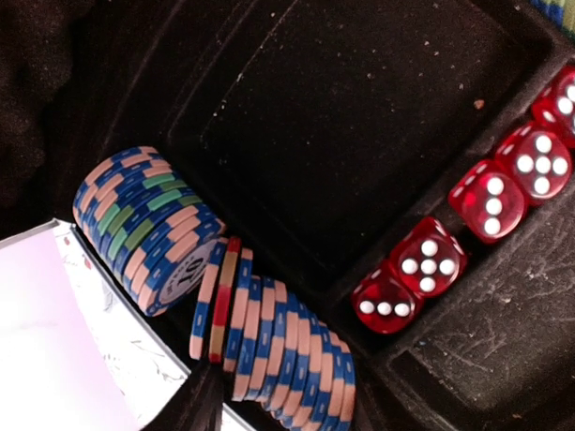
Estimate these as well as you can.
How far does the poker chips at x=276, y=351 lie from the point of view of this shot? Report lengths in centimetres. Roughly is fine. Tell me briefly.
From where the picture was taken, the poker chips at x=276, y=351 is about 8 centimetres away.

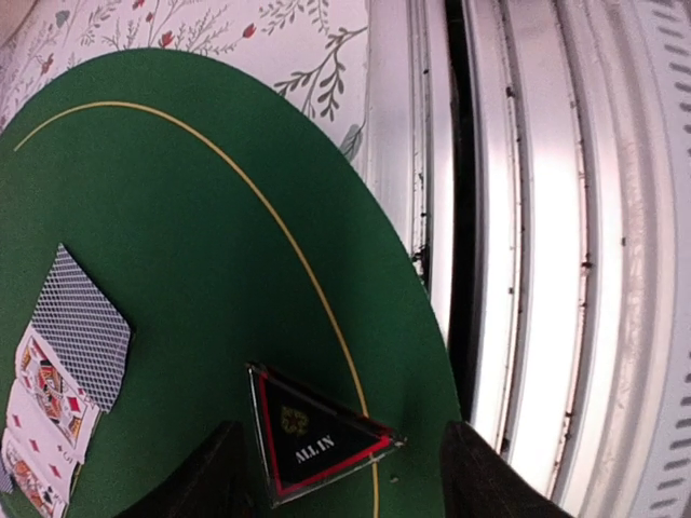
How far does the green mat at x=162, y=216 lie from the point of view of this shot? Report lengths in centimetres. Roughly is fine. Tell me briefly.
From where the picture was taken, the green mat at x=162, y=216 is about 16 centimetres away.

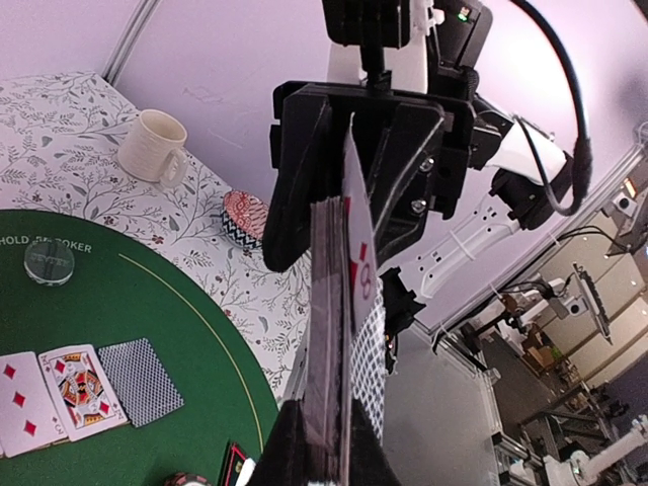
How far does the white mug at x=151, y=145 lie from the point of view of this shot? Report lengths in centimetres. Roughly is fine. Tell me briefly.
From where the picture was taken, the white mug at x=151, y=145 is about 47 centimetres away.

